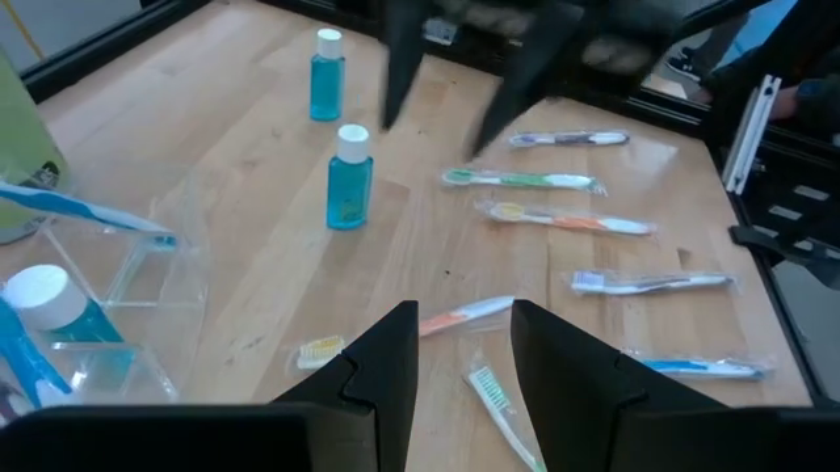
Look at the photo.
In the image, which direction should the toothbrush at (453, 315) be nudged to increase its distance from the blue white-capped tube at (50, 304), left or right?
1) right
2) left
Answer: 1
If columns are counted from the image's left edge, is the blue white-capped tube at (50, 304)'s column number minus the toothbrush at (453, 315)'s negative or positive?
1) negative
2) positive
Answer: 1
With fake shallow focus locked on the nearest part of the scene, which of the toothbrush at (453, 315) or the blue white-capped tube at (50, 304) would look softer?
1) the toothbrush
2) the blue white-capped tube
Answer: 1
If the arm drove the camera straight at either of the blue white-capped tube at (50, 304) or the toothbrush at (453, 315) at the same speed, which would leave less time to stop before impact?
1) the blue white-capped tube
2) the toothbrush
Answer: 1
